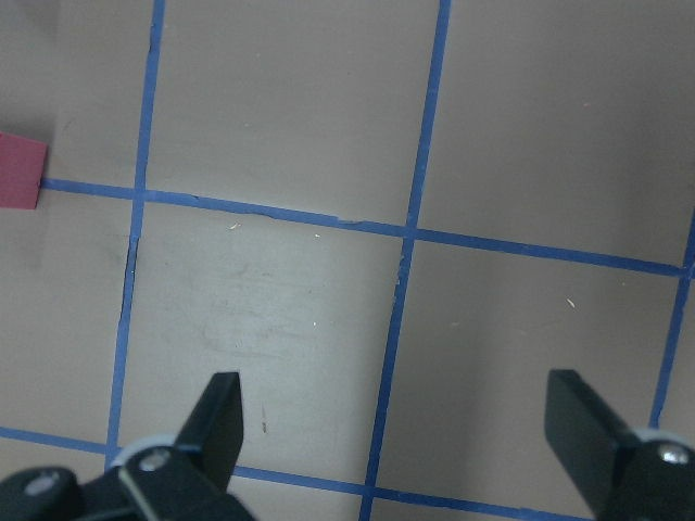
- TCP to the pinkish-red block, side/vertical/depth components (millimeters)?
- 293 mm left; 68 mm up; 272 mm forward.
